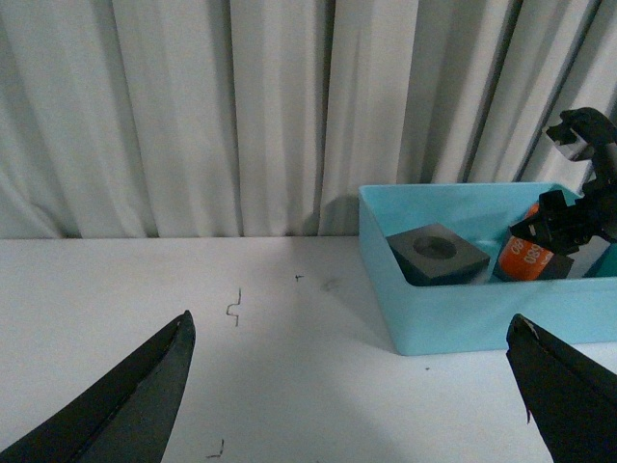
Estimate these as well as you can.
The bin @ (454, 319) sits 38 cm from the camera.
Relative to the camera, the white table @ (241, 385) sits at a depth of 39 cm.
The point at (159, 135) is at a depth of 51 cm.
